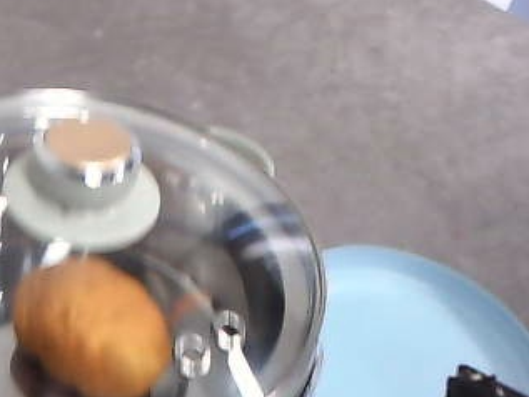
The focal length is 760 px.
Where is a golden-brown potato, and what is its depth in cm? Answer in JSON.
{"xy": [92, 324], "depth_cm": 37.1}
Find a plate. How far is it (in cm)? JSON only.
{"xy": [408, 319], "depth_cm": 55.2}
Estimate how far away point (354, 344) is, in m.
0.524
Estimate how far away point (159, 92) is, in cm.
73.1
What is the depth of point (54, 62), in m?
0.738
